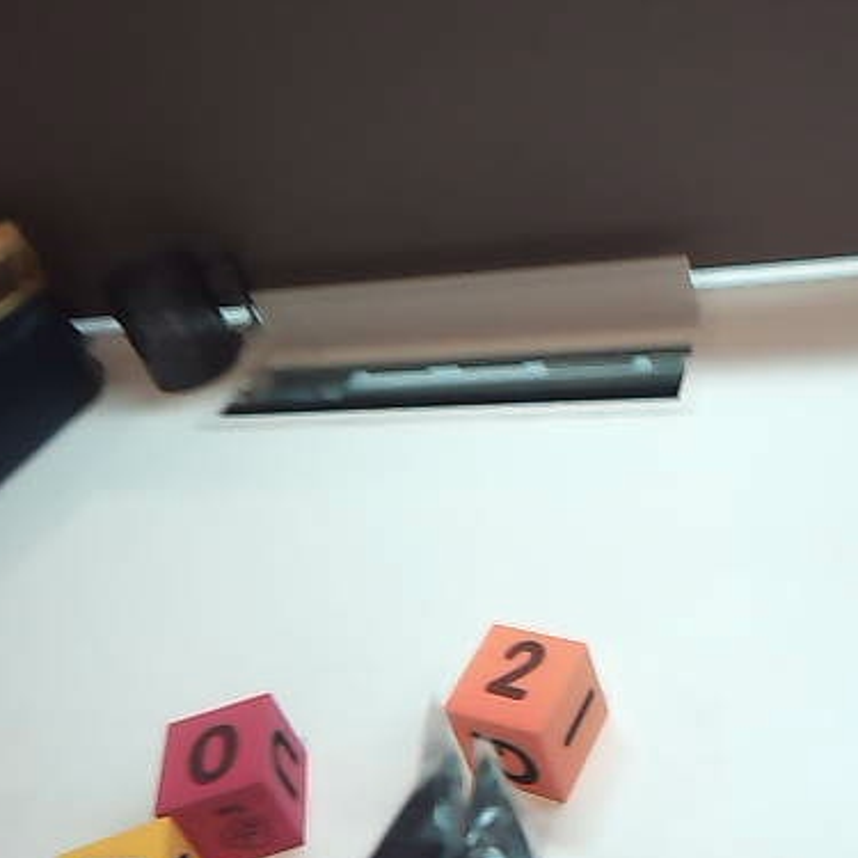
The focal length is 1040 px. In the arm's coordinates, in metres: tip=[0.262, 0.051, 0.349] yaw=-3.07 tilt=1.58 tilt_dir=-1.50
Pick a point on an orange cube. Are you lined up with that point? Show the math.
Orange cube: pixel (529, 708)
Where the gripper would land, going straight down: below the image
Error right in the image ~ -0.077 m
Error up in the image ~ 0.251 m
Image right, in the arm's axes = (cos(yaw), sin(yaw)) = (cos(-3.07), sin(-3.07)) = (-0.997, -0.072)
Image up, in the arm's axes = (-sin(yaw), cos(yaw)) = (0.072, -0.997)
Move = error right * image right + error up * image up = -0.077 * (-0.997, -0.072) + 0.251 * (0.072, -0.997) = (0.095, -0.245) m
Goal = tip + move = (0.262, 0.051) + (0.095, -0.245) = (0.357, -0.194) m
Distance to move = sqrt(0.095**2 + (-0.245)**2) = 0.263 m
Lined up (within 0.02 m)? 0.263 >= 0.02, so no
